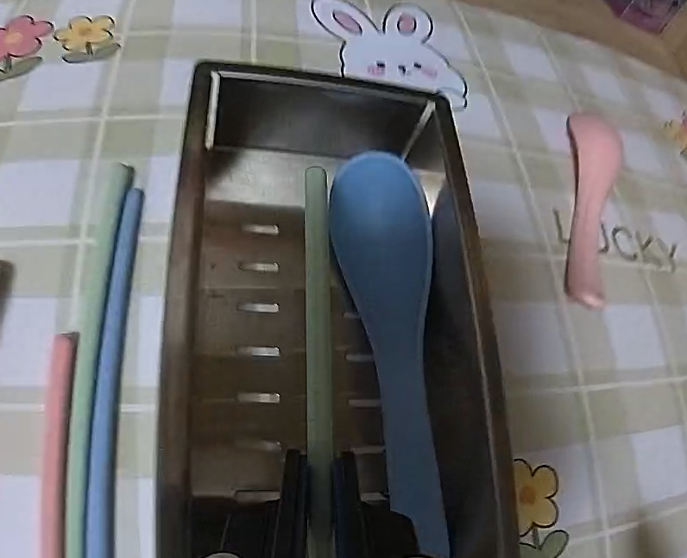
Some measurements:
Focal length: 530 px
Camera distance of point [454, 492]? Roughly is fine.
15 centimetres
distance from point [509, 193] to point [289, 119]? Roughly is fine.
11 centimetres
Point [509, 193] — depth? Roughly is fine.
24 centimetres
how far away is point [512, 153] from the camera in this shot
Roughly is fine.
26 centimetres
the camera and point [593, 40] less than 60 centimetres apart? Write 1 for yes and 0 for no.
1
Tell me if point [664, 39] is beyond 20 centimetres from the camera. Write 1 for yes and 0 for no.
1
